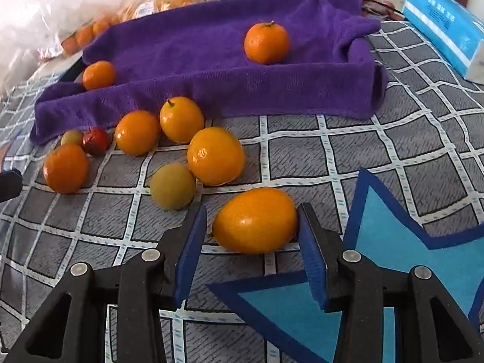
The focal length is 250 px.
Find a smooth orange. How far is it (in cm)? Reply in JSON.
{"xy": [258, 221], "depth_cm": 10.2}
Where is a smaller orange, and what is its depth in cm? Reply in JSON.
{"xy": [98, 74], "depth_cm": 22.2}
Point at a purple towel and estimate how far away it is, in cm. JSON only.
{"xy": [187, 51], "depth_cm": 26.8}
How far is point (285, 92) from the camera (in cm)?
16.9
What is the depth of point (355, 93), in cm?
16.1
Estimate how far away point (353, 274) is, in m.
0.066
